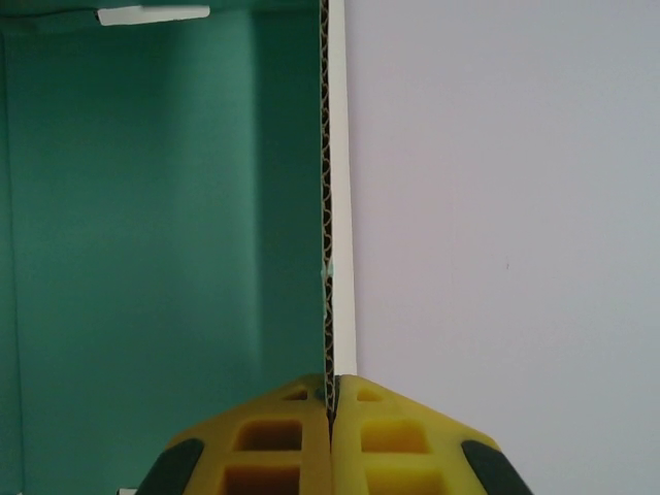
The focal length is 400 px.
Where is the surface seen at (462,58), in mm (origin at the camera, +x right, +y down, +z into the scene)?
(135, -195, 414)

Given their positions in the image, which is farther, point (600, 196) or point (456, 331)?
point (456, 331)

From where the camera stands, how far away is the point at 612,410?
0.40 m

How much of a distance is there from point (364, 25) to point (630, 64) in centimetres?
26.5

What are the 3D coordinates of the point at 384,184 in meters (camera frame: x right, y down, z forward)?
(0.060, -0.072, 0.465)

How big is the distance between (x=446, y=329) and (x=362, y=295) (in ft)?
0.35

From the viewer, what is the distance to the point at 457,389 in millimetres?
462

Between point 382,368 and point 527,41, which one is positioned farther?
point 382,368

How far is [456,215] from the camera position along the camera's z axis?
17.16 inches

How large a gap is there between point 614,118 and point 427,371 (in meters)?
0.33

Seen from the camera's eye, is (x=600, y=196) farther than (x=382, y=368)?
No

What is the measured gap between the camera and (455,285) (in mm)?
446

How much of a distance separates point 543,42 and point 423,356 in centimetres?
35.2

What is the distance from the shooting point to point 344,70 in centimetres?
45.8

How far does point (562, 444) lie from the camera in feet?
1.39

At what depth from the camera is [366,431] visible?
7.3 centimetres

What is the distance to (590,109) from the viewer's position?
1.248 feet
